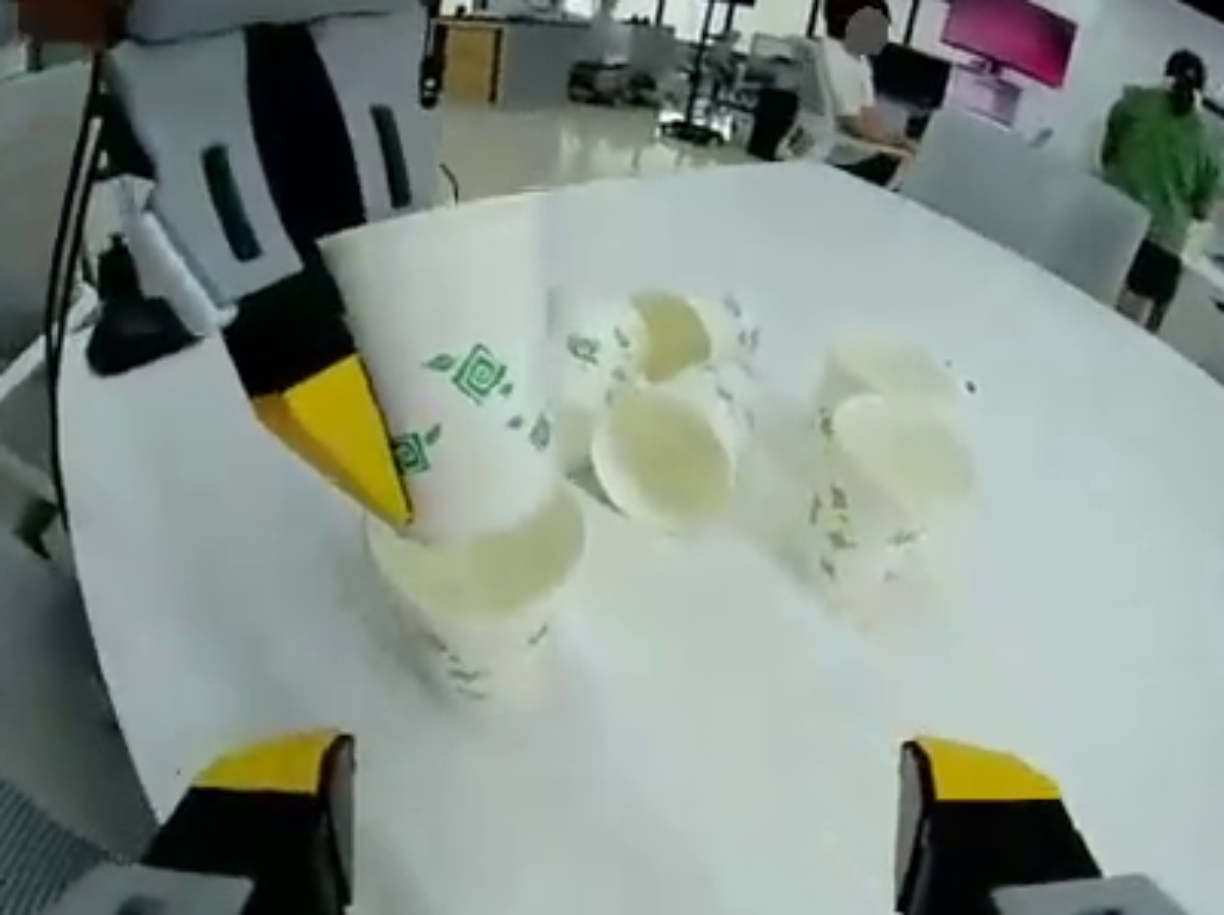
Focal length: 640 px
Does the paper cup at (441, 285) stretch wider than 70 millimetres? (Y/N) N
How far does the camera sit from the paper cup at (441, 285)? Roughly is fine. Approximately 14 centimetres.
